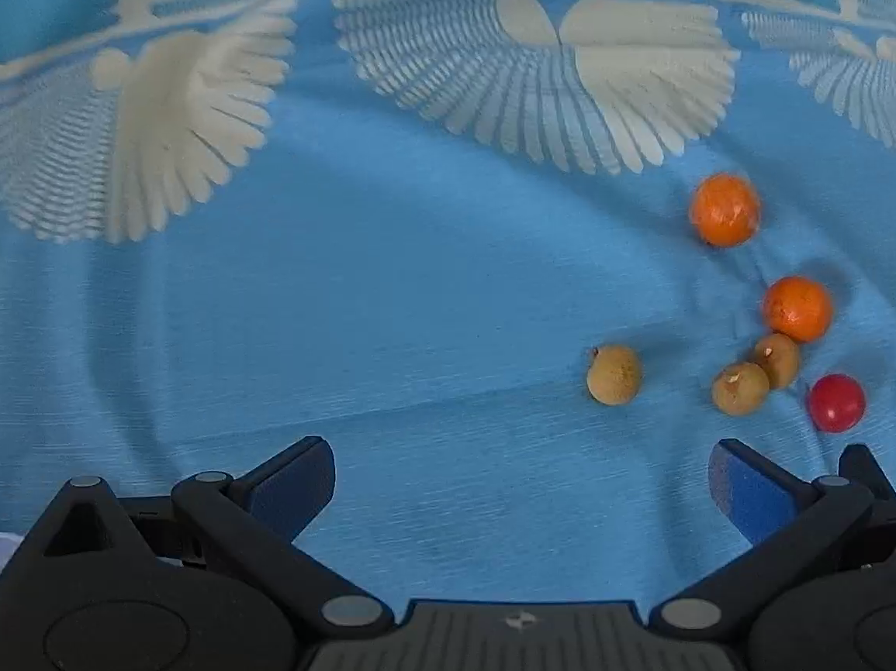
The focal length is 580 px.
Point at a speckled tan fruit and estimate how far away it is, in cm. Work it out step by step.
Location: (612, 379)
Edge pixels: (614, 345), (614, 404)
Span in pixels = 404 - 345 = 59 px
Actual span ≈ 2.6 cm
Depth = focal length × actual span / span in pixels = 580 × 2.6 / 59 = 25.6 cm
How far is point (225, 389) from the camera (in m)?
0.233
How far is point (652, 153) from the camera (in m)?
0.311
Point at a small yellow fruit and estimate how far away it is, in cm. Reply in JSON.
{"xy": [776, 354], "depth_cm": 26.0}
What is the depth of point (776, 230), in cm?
30.0
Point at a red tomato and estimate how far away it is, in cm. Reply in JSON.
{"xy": [836, 400], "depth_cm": 25.3}
